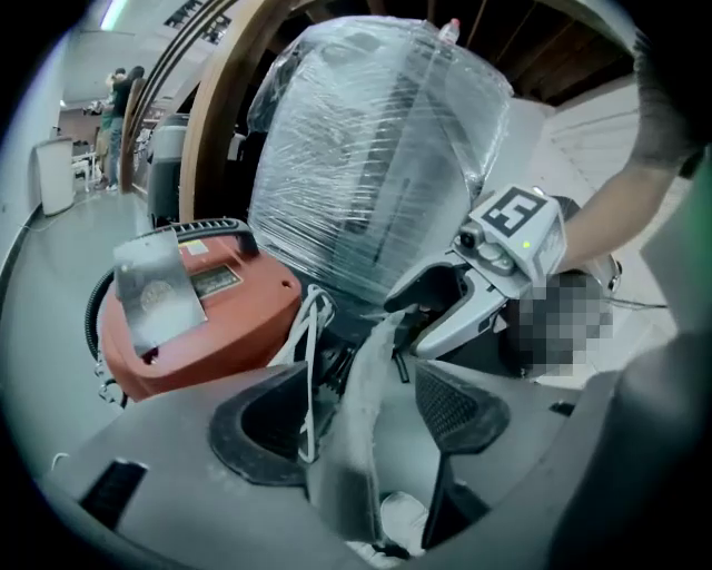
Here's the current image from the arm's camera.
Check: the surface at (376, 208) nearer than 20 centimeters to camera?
nope

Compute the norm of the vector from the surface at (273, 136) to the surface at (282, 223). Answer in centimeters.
24.6 centimeters

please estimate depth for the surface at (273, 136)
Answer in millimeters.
335 millimeters

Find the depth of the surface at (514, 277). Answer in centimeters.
11.7 centimeters

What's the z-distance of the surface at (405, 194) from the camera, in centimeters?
35.9 centimeters

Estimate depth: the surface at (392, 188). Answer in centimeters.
35.4 centimeters

